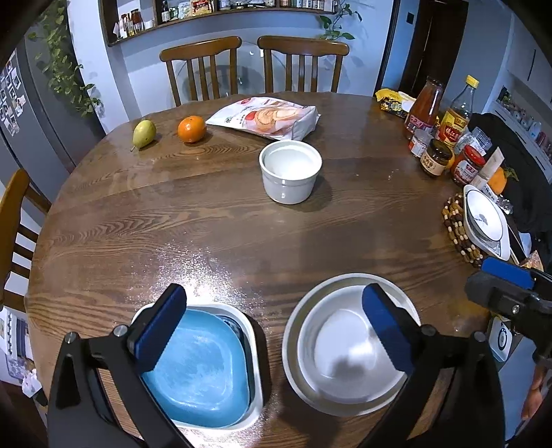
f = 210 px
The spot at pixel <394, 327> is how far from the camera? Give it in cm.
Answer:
About 7.3 centimeters.
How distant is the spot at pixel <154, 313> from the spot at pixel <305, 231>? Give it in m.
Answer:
About 0.234 meters.
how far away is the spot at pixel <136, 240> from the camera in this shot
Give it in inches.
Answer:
About 10.8 inches.
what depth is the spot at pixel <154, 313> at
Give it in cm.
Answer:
About 7.8 centimeters.
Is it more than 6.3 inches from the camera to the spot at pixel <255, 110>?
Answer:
Yes.
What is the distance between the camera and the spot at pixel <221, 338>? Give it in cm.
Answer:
About 19.5 centimeters.
